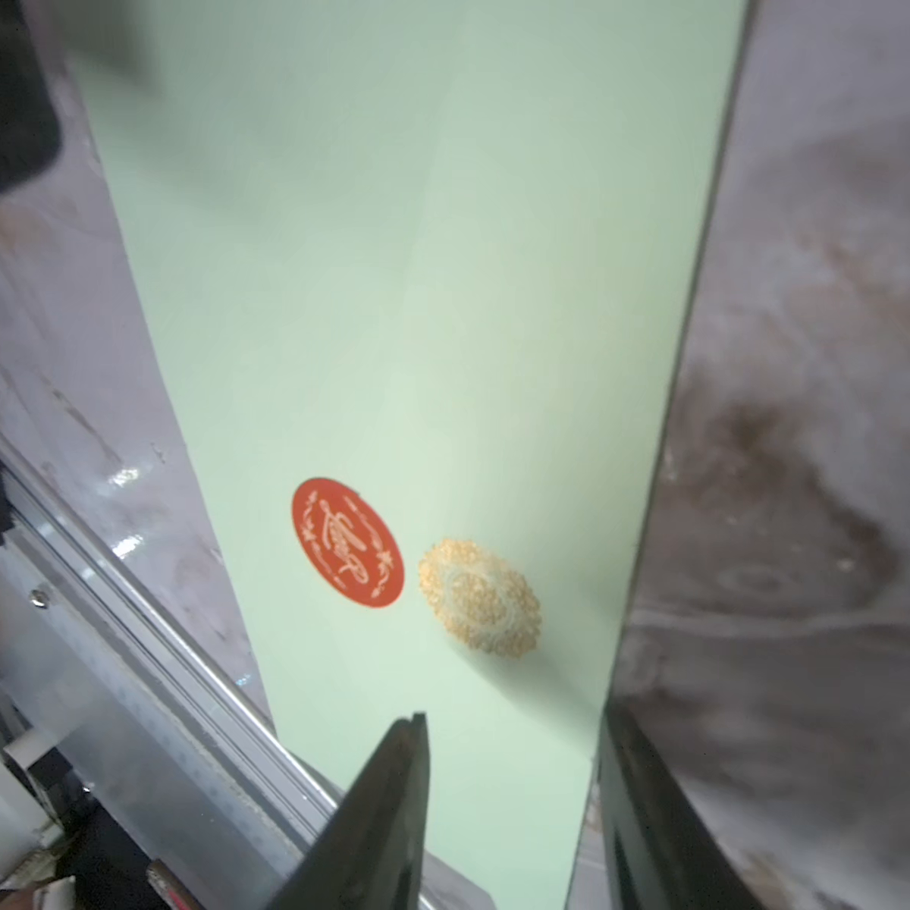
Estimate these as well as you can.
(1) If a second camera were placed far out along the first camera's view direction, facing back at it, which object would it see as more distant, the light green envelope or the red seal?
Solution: the light green envelope
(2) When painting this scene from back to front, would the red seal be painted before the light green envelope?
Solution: yes
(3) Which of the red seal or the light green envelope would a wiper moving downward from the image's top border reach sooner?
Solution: the light green envelope
